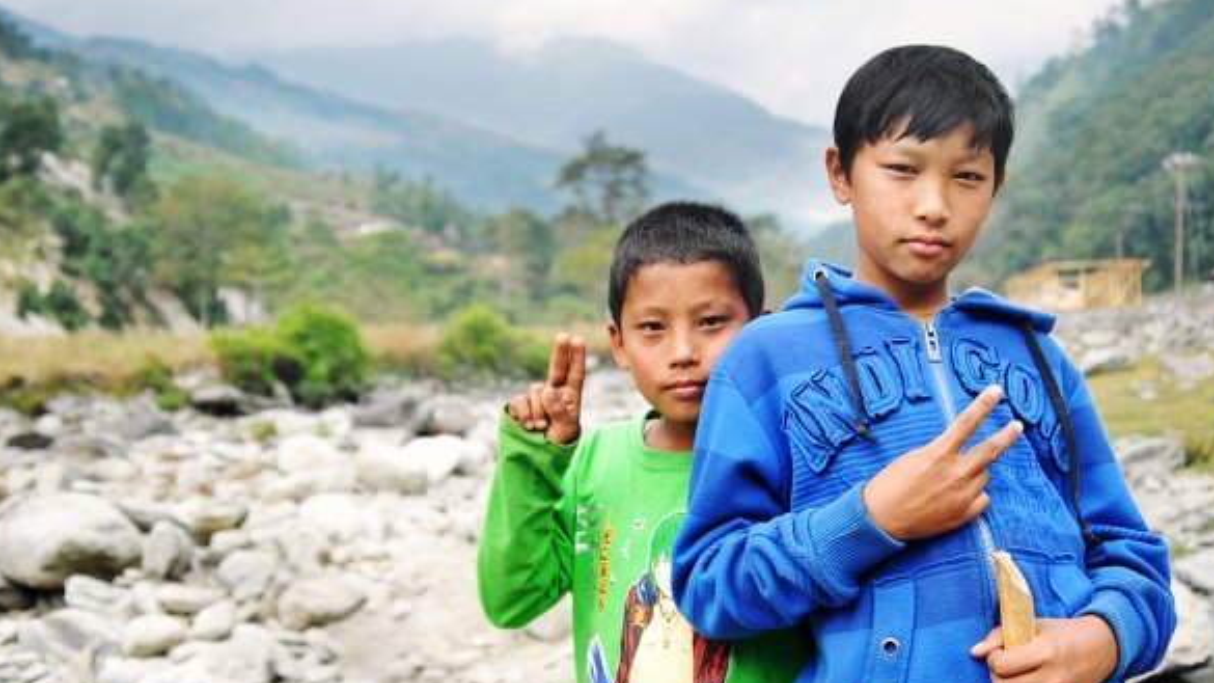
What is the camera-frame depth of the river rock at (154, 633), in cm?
478.9
